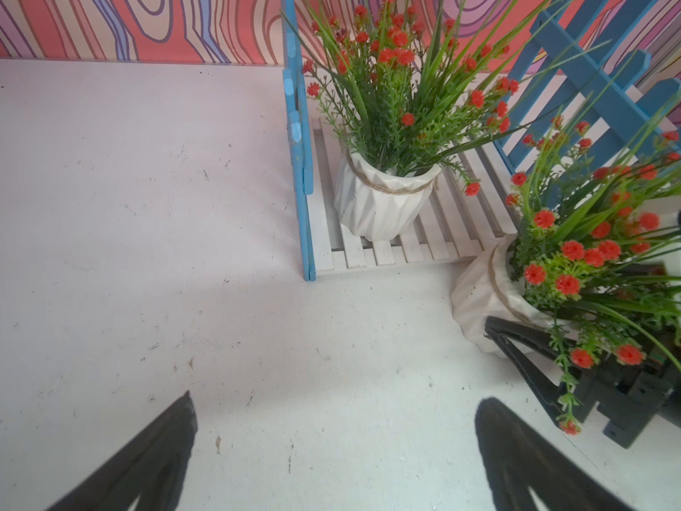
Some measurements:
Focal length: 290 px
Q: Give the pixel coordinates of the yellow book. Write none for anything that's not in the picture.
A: none
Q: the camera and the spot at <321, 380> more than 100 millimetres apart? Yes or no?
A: yes
